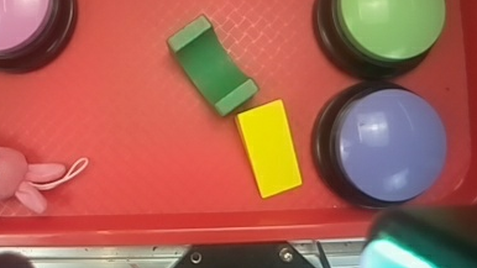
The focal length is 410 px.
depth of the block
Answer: 0.270m
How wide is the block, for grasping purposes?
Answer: 0.030m
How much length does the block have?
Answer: 0.060m
